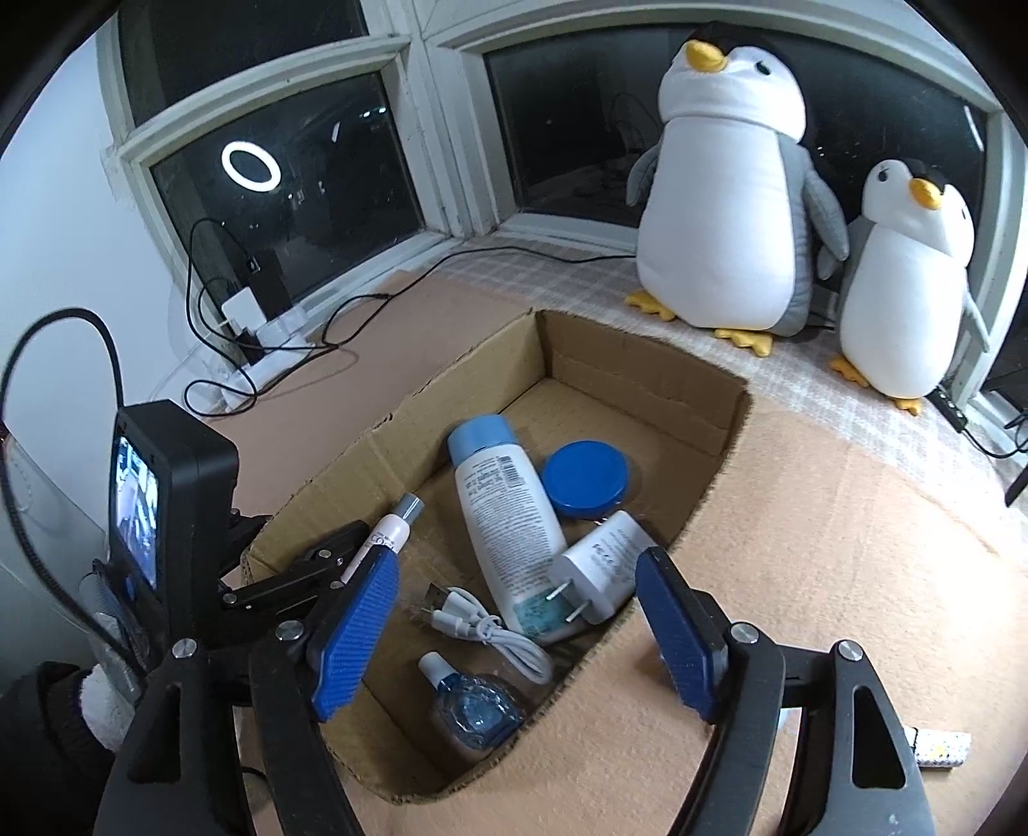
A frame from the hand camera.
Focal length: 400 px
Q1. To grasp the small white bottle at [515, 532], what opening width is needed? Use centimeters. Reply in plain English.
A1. The small white bottle at [515, 532] is approximately 5 centimeters in width.

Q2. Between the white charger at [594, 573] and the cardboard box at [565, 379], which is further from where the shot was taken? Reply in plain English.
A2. From the camera's viewpoint, the farther of the cardboard box at [565, 379] and the white charger at [594, 573] is the cardboard box.

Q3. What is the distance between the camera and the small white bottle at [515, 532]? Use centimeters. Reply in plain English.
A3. From the viewpoint of this photo, the small white bottle at [515, 532] is 20 centimeters away.

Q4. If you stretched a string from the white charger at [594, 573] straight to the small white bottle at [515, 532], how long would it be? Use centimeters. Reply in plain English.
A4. Straight-line distance, the white charger at [594, 573] to the small white bottle at [515, 532]: 5 centimeters.

